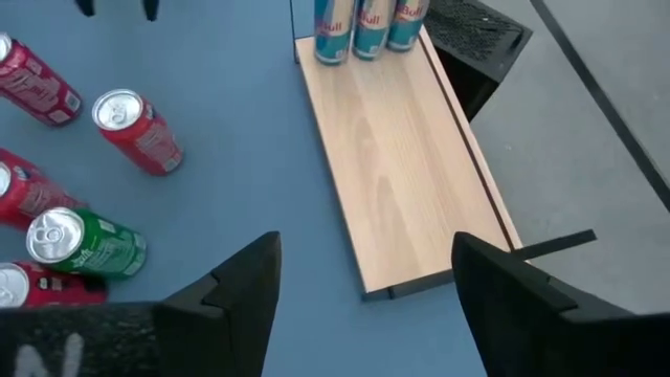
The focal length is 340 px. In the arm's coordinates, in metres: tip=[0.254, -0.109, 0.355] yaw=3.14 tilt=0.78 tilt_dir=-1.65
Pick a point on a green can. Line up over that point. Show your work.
Green can: at (77, 242)
Where the gripper would land: (326, 318)
Error right in the picture ~ -0.247 m
Error up in the picture ~ 0.059 m
Picture right, in the arm's axes = (cos(yaw), sin(yaw)) = (cos(3.14), sin(3.14)) = (-1.000, 0.002)
Picture up, in the arm's axes = (-sin(yaw), cos(yaw)) = (-0.002, -1.000)
Move = error right * picture right + error up * picture up = -0.247 * (-1.000, 0.002) + 0.059 * (-0.002, -1.000) = (0.247, -0.059) m
Goal = tip + move = (0.254, -0.109) + (0.247, -0.059) = (0.501, -0.168) m
Distance to move = sqrt(0.247**2 + (-0.059)**2) = 0.254 m
Lined up to begin with (within 0.02 m)? 0.254 >= 0.02, so no
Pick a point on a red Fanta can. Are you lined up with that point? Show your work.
Red Fanta can: at (31, 194)
Where the gripper would land: (326, 318)
Error right in the picture ~ -0.325 m
Error up in the picture ~ 0.116 m
Picture right, in the arm's axes = (cos(yaw), sin(yaw)) = (cos(3.14), sin(3.14)) = (-1.000, 0.002)
Picture up, in the arm's axes = (-sin(yaw), cos(yaw)) = (-0.002, -1.000)
Move = error right * picture right + error up * picture up = -0.325 * (-1.000, 0.002) + 0.116 * (-0.002, -1.000) = (0.325, -0.117) m
Goal = tip + move = (0.254, -0.109) + (0.325, -0.117) = (0.579, -0.226) m
Distance to move = sqrt(0.325**2 + (-0.117)**2) = 0.345 m
Lined up (within 0.02 m)? 0.345 >= 0.02, so no
